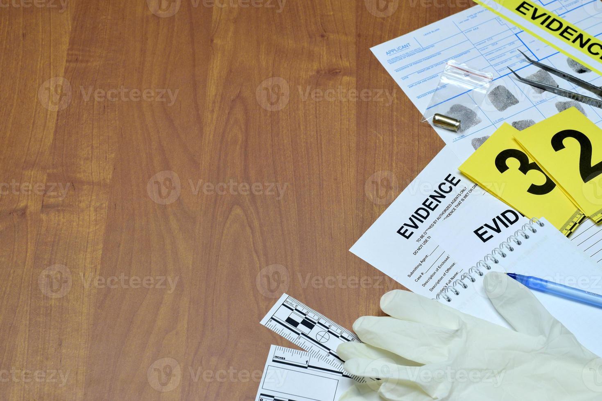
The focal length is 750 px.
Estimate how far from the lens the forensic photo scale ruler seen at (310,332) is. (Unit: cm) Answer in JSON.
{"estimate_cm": 53.9}
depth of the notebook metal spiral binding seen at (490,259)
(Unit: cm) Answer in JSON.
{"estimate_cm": 55.7}
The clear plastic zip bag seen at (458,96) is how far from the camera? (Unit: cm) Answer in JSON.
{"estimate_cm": 61.5}
